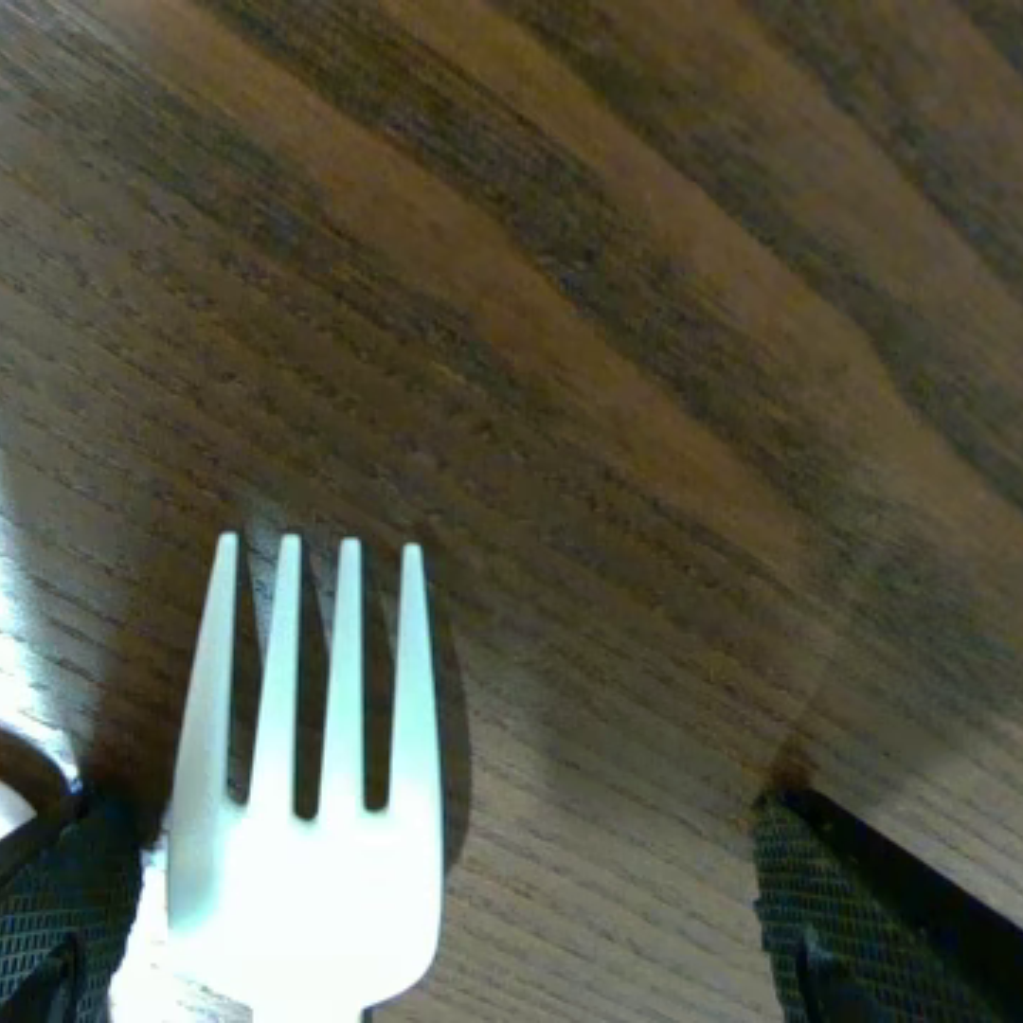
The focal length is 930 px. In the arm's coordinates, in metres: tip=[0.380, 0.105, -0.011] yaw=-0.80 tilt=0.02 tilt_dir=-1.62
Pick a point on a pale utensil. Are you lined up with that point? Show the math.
Pale utensil: pixel (305, 896)
Spot straight below the gripper: (422, 838)
Error right in the image ≈ -0.011 m
Error up in the image ≈ 0.001 m
Image right, in the arm's axes = (cos(yaw), sin(yaw)) = (cos(-0.80), sin(-0.80)) = (0.697, -0.717)
Image up, in the arm's axes = (-sin(yaw), cos(yaw)) = (0.717, 0.697)
Move = error right × image right + error up × image up = -0.011 × (0.697, -0.717) + 0.001 × (0.717, 0.697) = (-0.007, 0.009) m
New position = tip + move = (0.380, 0.105) + (-0.007, 0.009) = (0.373, 0.114) m
Length of the move = √((-0.007)² + 0.009²) = 0.011 m
Lined up (within 0.02 m)? 0.011 < 0.02, so yes
